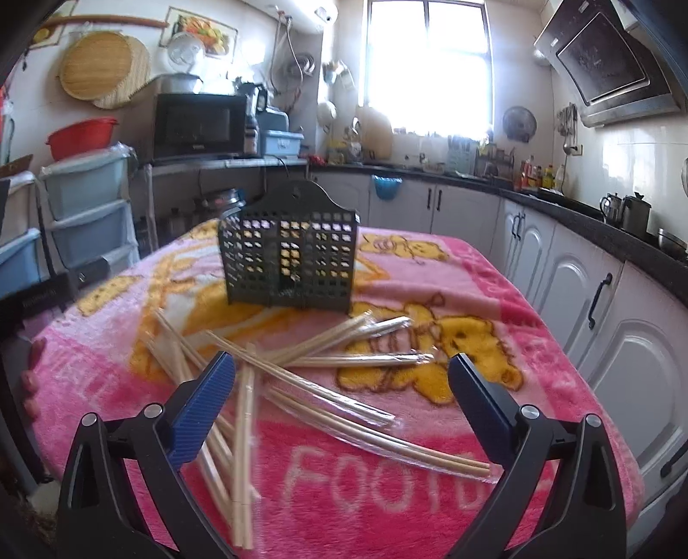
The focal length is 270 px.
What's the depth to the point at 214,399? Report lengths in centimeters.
8.5 centimetres
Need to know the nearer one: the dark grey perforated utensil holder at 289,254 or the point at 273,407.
the point at 273,407
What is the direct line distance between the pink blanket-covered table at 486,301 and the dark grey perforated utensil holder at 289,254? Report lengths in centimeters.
29.2 centimetres
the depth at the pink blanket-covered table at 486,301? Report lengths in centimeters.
35.6 centimetres
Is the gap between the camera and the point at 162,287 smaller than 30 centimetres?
nope
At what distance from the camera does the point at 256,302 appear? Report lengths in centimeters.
34.8 centimetres
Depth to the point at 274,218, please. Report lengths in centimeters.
36.5 centimetres
